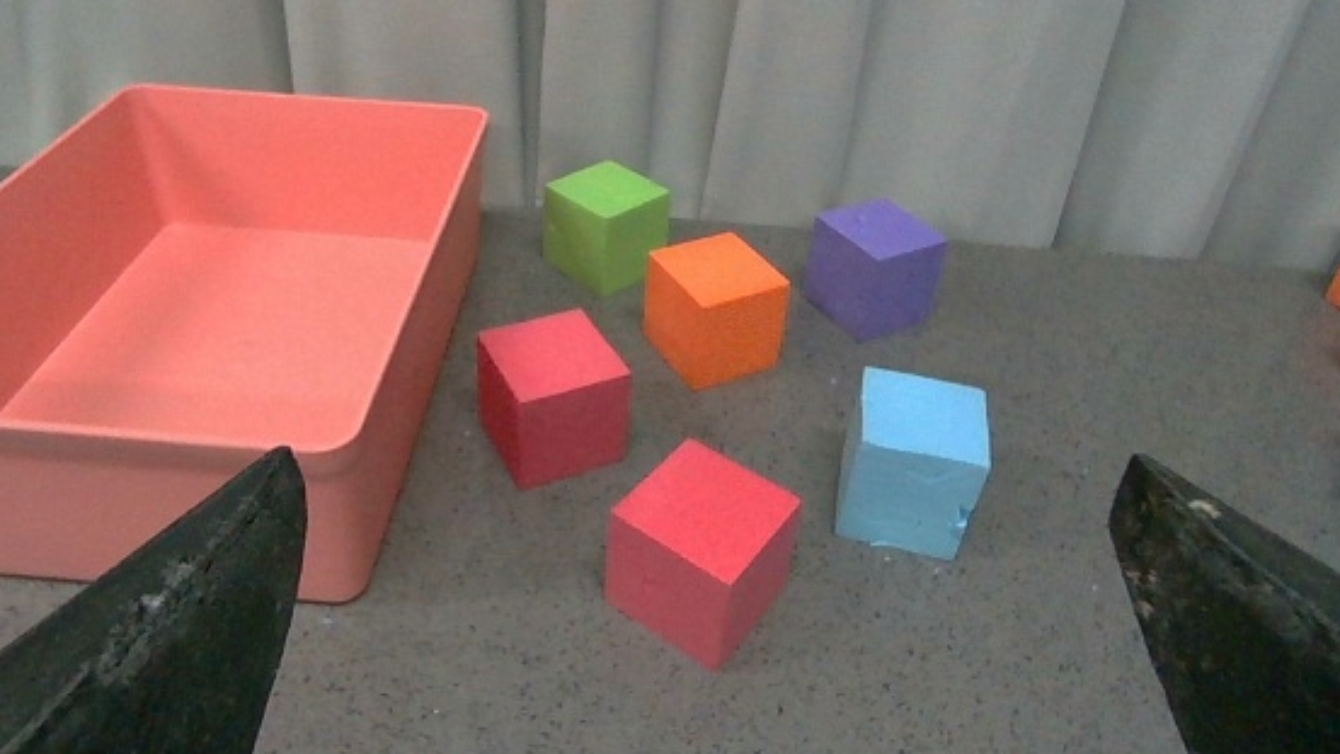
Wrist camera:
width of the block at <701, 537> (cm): 8
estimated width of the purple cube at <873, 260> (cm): 8
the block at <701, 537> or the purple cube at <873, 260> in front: block
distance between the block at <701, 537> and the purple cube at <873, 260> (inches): 10
